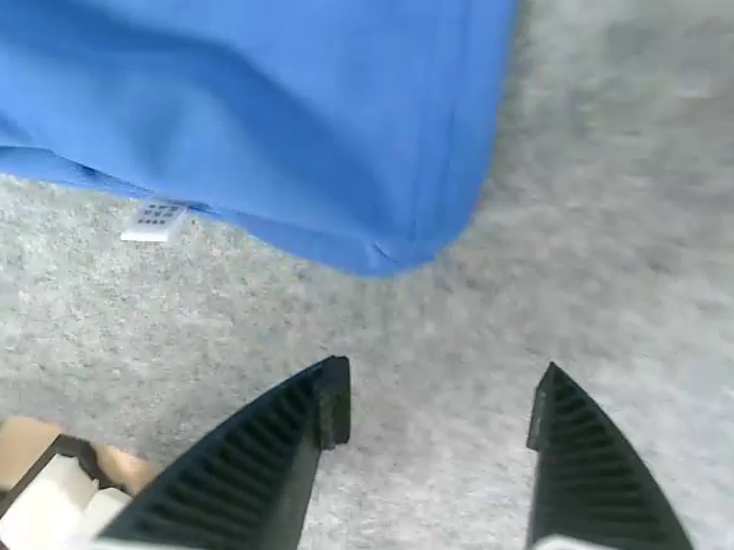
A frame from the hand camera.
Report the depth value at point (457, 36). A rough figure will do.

6 in

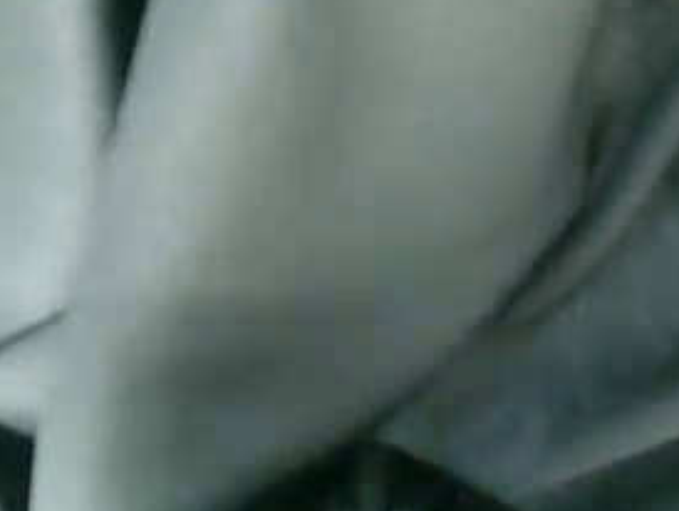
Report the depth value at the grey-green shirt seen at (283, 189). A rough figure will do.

5 in

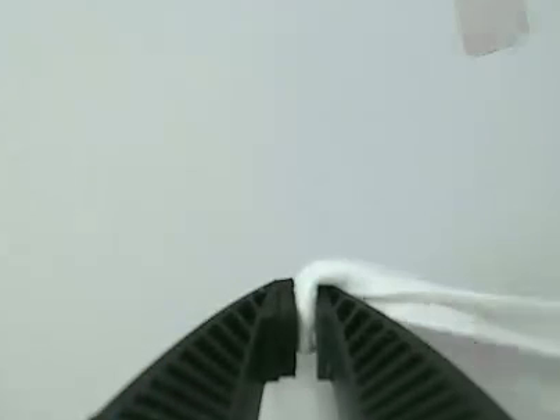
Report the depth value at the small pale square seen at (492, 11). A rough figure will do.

19 in

